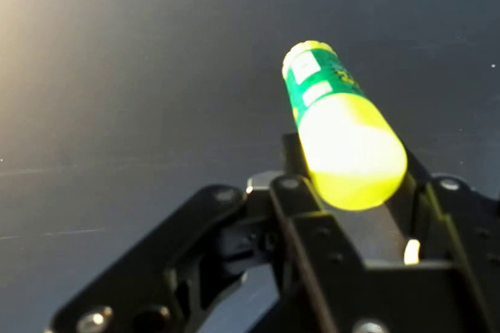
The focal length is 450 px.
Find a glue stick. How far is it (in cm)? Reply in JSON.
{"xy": [344, 125], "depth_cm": 13.5}
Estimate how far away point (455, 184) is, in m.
0.13
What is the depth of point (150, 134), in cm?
33.1
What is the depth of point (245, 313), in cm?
39.7
